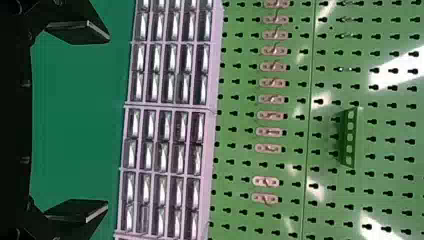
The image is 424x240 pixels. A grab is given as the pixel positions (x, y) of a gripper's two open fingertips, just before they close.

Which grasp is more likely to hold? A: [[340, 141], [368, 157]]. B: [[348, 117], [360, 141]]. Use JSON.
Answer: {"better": "A", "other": "too_narrow"}

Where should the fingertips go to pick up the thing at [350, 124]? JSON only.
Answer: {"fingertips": [[340, 126], [368, 132]]}

